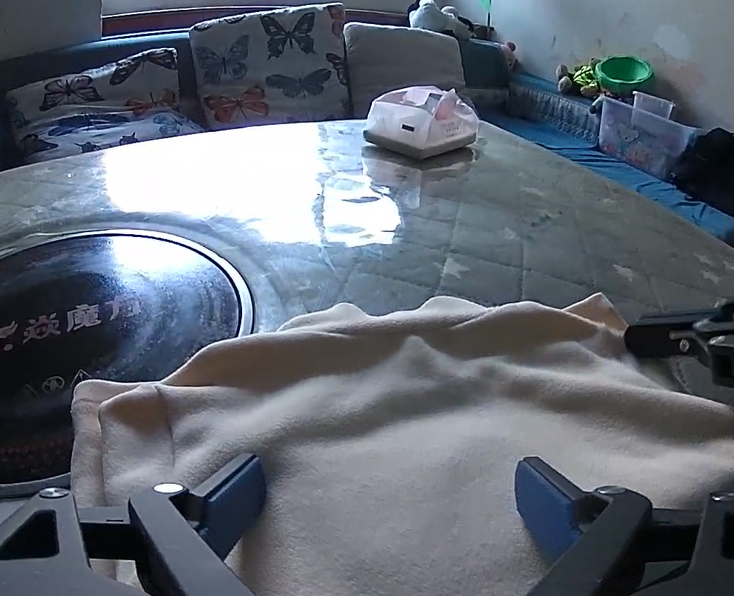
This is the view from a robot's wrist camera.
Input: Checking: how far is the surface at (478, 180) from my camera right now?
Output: Looks like 516mm.
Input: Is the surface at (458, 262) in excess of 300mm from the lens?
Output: yes
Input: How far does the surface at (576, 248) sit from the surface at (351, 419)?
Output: Estimated: 293mm.
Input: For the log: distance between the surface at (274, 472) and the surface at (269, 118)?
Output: Looks like 1842mm.
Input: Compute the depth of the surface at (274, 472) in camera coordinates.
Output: Around 156mm.
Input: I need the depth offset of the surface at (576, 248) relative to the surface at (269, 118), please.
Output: Around -1422mm, I think.
